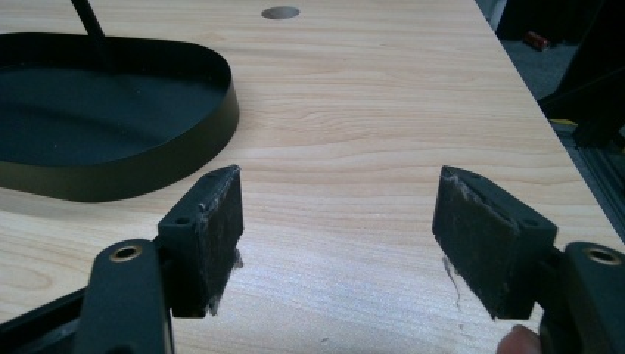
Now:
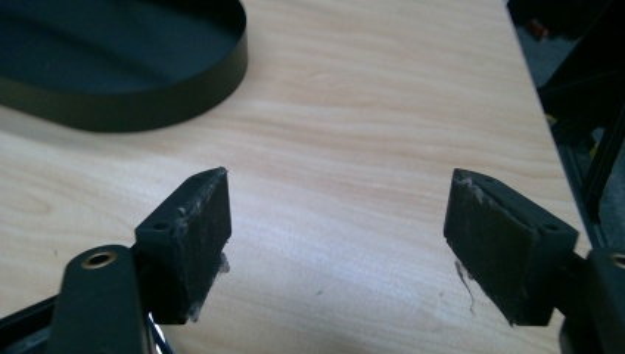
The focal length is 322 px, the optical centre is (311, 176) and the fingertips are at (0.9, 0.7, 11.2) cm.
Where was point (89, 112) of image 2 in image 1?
[87, 183]
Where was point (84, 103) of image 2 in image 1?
[82, 175]
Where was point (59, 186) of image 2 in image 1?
[61, 258]
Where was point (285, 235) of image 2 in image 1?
[284, 280]
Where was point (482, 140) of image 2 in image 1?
[484, 154]
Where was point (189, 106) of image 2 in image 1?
[184, 164]
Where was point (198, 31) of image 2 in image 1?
[191, 93]
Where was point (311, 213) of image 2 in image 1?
[310, 253]
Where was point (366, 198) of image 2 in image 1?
[366, 231]
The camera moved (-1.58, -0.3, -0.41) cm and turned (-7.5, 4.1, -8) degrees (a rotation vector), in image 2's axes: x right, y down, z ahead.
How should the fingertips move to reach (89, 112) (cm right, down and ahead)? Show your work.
In image 1: (87, 183)
Lens distortion: small
Without the rotation = (87, 183) rotated by (7.5, -4.1, 8) degrees = (52, 105)
Parallax in x = 52 - 89 = -37 px
Pixels from centre = 52 - 311 = -259 px
Depth = (focal length * move right - pixels from centre * move ahead) / parallax = (322 * (-1.58) - (-259) * (-0.41)) / (-37) = (-508.76 - 106.19) / (-37) = -614.95 / (-37) = 16.6 cm
Right of the camera ~ -11.6 cm
Down from the camera ~ -3.3 cm
Offset = (right, down, depth) - fingertips = (-11.6, -3.3, 16.6) - (0.9, 0.7, 11.2) = (-12.5, -4.0, 5.4) cm
Between the fingers? no
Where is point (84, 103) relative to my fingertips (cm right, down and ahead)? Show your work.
In image 1: (82, 175)
Lens distortion: small
Without the rotation = (82, 175) rotated by (7.5, -4.1, 8) degrees = (47, 95)
Parallax in x = 47 - 84 = -37 px
Pixels from centre = 47 - 311 = -264 px
Depth = (focal length * move right - pixels from centre * move ahead) / parallax = (322 * (-1.58) - (-264) * (-0.41)) / (-37) = (-508.76 - 108.24) / (-37) = -617 / (-37) = 16.7 cm
Right of the camera = (x - centre x) * depth / focal length = (84 - 311) * 16.7 / 322 = -11.8 cm
Down from the camera = (y - centre y) * depth / focal length = (103 - 176) * 16.7 / 322 = -3.8 cm
Offset = (right, down, depth) - fingertips = (-11.8, -3.8, 16.7) - (0.9, 0.7, 11.2) = (-12.7, -4.5, 5.5) cm
Between the fingers? no
